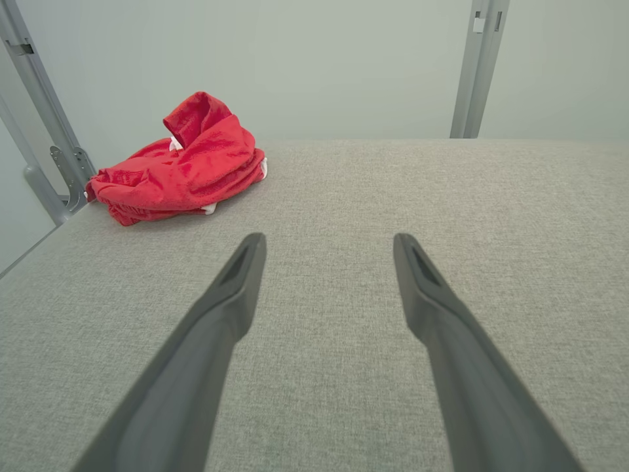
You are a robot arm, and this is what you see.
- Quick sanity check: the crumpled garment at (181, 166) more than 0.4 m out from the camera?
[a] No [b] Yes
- a
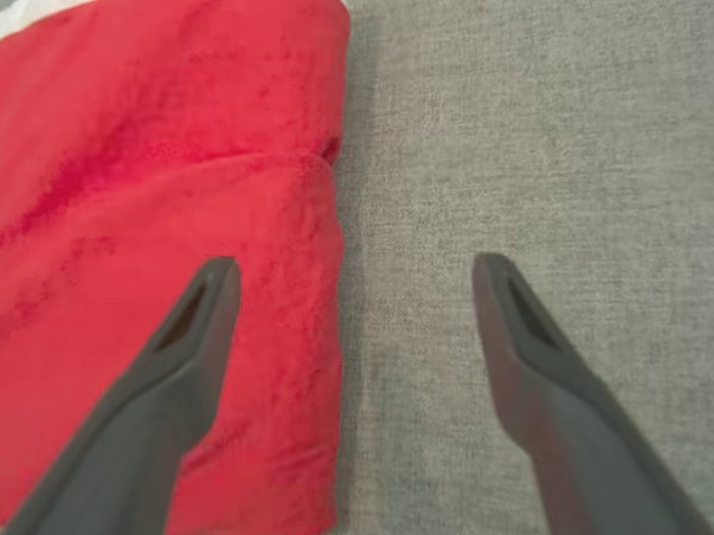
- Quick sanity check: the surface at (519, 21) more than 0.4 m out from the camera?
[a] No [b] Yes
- a
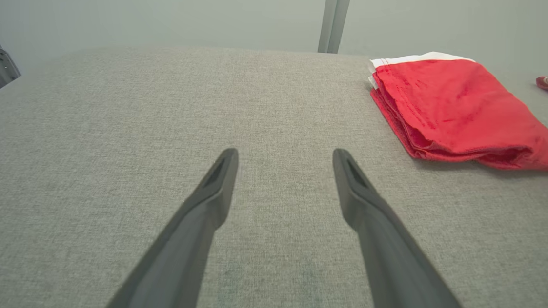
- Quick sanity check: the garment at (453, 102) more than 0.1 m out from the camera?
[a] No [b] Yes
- b
